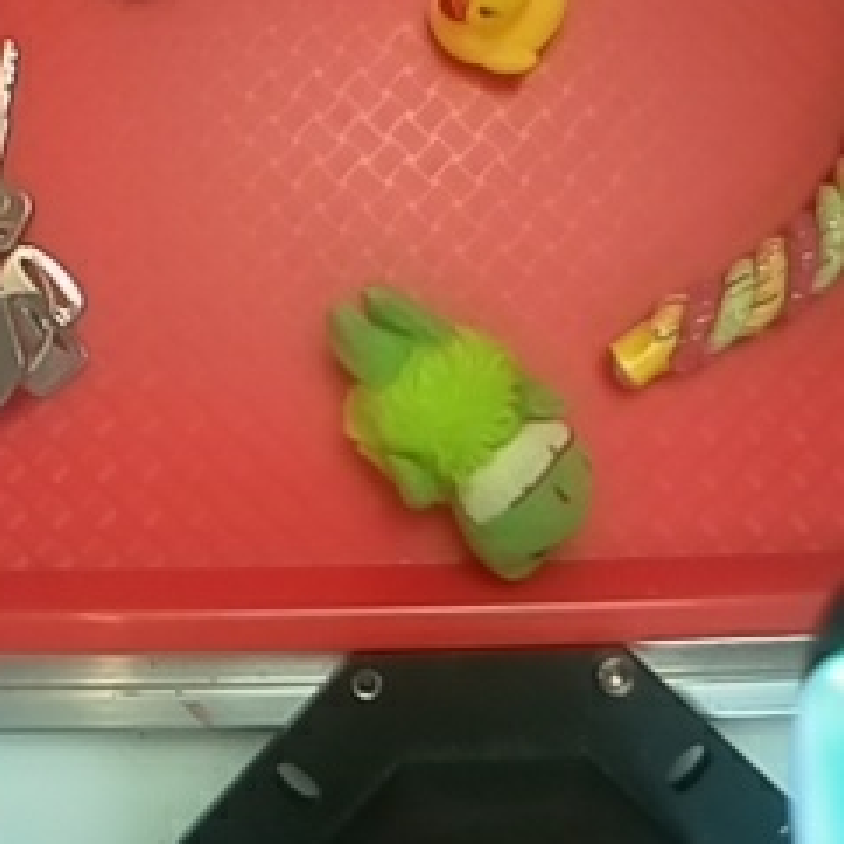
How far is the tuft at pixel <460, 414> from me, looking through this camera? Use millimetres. About 253 millimetres.
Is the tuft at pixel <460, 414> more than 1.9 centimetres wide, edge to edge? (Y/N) Y.
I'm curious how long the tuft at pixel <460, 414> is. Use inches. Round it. About 3 inches.
